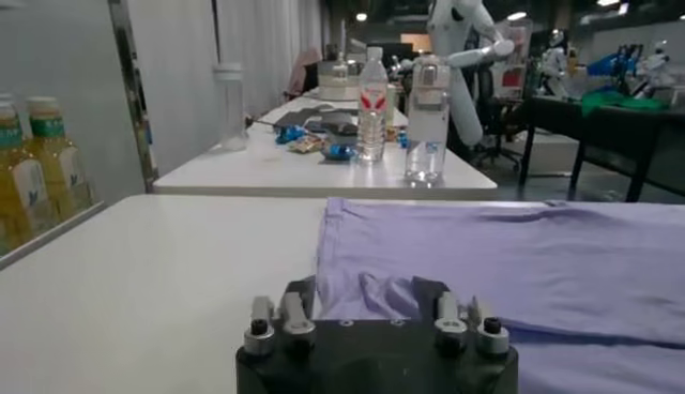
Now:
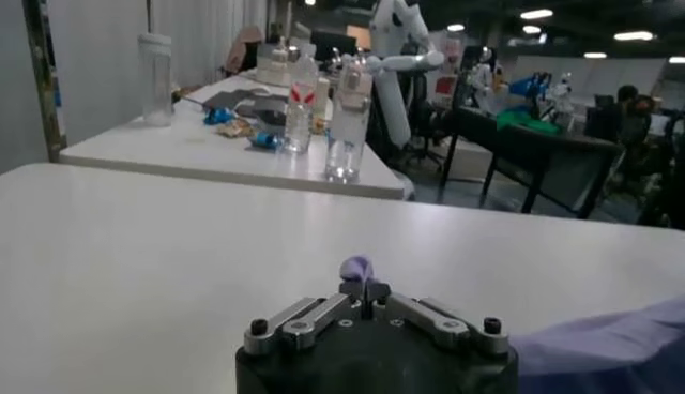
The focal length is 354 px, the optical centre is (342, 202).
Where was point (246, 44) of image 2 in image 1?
[305, 67]
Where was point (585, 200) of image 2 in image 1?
out of view
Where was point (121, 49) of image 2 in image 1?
[197, 88]
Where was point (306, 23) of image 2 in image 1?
[360, 37]
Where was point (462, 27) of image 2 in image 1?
[524, 14]
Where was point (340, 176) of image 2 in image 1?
[423, 180]
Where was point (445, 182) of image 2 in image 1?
[525, 180]
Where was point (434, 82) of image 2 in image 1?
[500, 76]
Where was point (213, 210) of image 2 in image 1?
[297, 227]
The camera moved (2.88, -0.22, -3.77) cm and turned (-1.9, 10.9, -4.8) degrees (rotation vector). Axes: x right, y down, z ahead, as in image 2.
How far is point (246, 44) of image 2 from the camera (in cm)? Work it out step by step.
Match in image 1: (305, 67)
Lens distortion: small
With the camera's turn undone = (305, 67) rotated by (1.9, -10.9, 4.8) degrees = (247, 42)
Disparity in y = 42 − 44 = -2 px, too small to triangulate
Depth ≈ 445.3 cm
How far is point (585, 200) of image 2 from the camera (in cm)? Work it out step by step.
Match in image 1: out of view, so can't triangulate
Depth ≈ 238.5 cm
